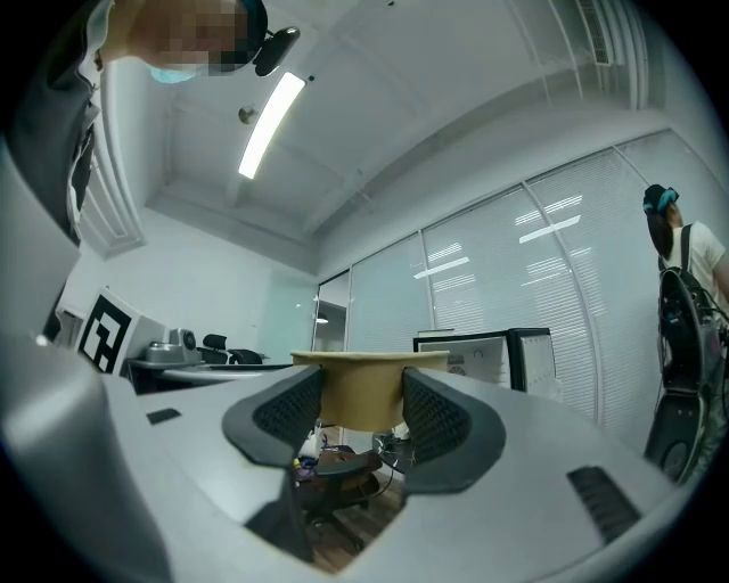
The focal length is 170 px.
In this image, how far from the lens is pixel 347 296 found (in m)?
2.300

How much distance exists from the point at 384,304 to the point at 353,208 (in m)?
1.937

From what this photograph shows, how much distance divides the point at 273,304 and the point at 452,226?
2552 mm

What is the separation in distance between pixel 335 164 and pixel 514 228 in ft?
7.889

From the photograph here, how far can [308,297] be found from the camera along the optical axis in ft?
9.369

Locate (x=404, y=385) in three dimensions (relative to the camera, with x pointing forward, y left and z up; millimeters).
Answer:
(106, -27, -67)

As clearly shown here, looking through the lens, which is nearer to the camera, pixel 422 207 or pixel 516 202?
pixel 516 202

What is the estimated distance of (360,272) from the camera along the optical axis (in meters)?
2.260

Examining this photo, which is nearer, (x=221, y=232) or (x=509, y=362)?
(x=509, y=362)

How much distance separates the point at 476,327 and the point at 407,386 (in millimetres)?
1287

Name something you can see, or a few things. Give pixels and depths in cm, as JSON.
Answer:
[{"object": "container", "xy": [362, 392], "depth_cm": 10.4}]

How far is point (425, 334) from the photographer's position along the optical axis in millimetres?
735

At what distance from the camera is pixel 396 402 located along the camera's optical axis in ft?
0.347

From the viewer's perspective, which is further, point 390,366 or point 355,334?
point 355,334

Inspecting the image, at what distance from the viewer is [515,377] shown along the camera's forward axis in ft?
1.613

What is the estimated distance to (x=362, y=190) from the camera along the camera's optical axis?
2360 mm

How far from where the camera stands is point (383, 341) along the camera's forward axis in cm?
164.9

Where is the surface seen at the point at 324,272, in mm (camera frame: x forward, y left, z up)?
(2993, 735, 246)
